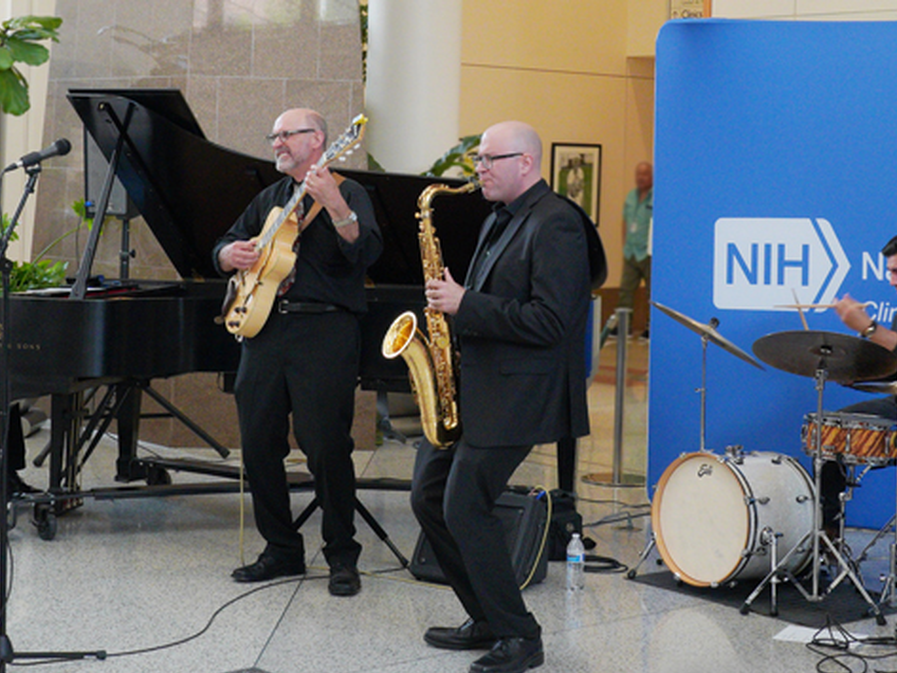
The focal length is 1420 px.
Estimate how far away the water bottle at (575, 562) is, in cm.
546.1
